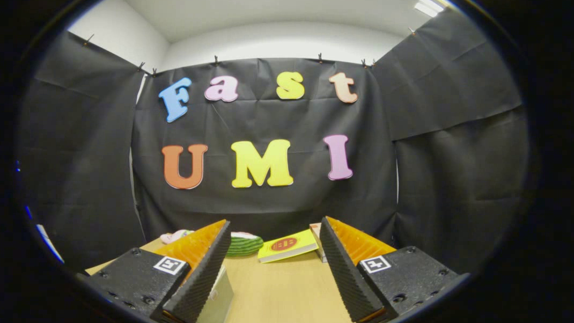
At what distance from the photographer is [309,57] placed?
1.151 meters

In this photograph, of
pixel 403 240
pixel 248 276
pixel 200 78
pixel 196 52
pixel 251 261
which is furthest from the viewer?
pixel 196 52

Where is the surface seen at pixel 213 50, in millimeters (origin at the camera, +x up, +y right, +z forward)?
(1201, -674, 1186)

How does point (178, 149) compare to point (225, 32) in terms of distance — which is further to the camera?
point (225, 32)

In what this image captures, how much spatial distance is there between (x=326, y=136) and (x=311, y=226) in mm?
600

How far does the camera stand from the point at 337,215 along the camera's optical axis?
0.976m

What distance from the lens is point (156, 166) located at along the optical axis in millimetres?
866

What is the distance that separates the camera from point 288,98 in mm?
1015

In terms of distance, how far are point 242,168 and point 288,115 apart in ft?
1.465

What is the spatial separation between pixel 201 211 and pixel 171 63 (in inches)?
63.62

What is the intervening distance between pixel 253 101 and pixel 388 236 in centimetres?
140.2

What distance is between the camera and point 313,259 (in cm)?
66.3

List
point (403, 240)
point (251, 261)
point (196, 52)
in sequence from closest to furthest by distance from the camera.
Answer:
point (251, 261) → point (403, 240) → point (196, 52)

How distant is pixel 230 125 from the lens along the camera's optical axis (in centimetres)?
97.2

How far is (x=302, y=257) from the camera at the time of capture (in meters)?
0.689

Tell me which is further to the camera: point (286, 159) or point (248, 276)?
point (286, 159)

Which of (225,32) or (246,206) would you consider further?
(225,32)

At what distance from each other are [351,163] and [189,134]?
3.314 feet

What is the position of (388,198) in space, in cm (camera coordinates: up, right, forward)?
(-28.6, 66.6, 96.3)

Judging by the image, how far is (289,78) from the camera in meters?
1.031

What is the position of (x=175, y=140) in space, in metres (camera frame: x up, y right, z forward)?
(0.145, -0.695, 0.914)

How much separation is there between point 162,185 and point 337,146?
1120mm

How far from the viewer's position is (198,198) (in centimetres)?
88.7
